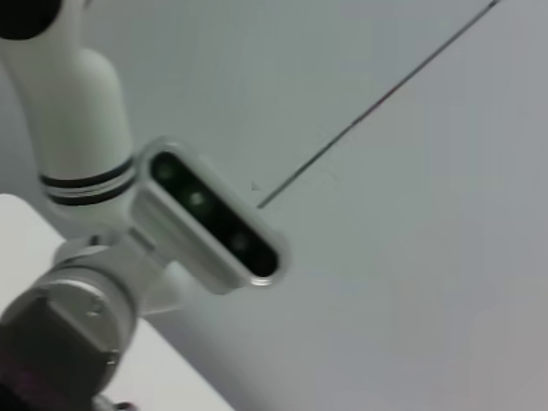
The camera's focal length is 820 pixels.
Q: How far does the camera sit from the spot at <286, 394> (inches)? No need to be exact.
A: 38 in
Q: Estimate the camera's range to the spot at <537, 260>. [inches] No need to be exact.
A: 33 in
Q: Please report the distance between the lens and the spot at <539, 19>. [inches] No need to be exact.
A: 30 in
